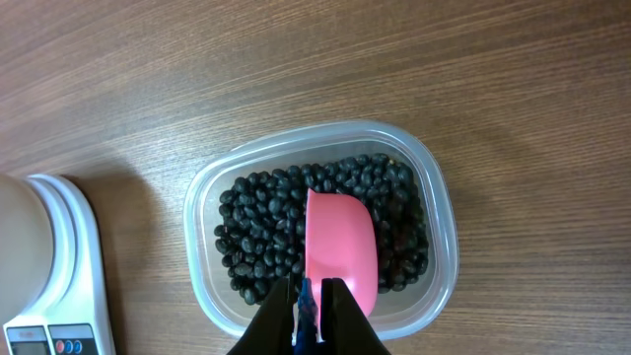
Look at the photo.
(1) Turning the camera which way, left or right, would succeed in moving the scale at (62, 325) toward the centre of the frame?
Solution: Left
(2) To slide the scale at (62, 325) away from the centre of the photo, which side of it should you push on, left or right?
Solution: Right
